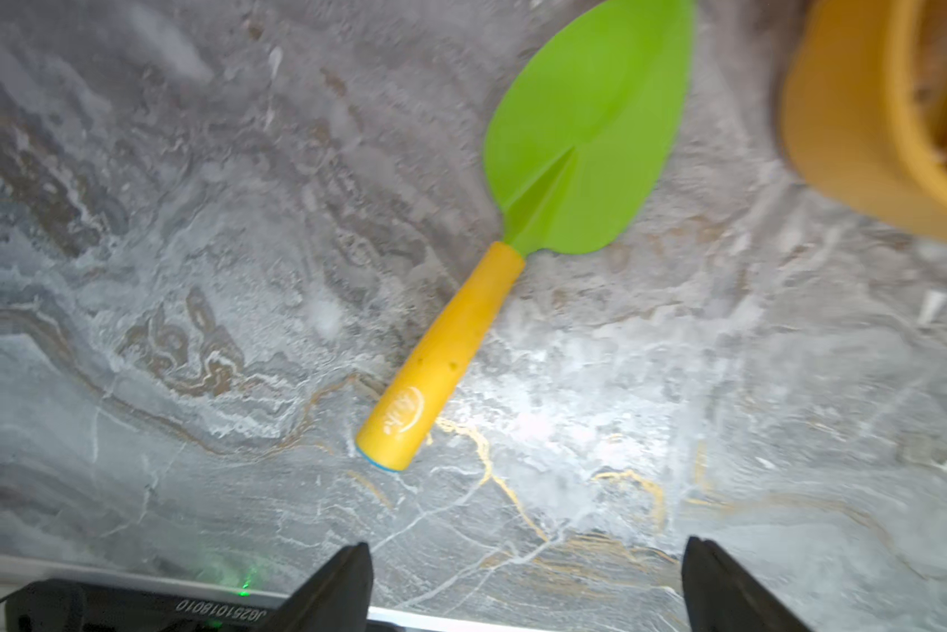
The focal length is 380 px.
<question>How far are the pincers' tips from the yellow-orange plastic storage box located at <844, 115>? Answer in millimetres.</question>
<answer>My estimate: 168 millimetres.</answer>
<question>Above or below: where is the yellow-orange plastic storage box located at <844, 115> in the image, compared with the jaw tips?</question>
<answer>The yellow-orange plastic storage box located at <844, 115> appears above the jaw tips in the image.</answer>
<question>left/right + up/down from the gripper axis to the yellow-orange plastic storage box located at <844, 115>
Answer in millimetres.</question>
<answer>Shift 109 millimetres right and 95 millimetres up.</answer>
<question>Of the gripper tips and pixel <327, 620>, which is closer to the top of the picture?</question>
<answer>The gripper tips are closer to the top edge than pixel <327, 620>.</answer>
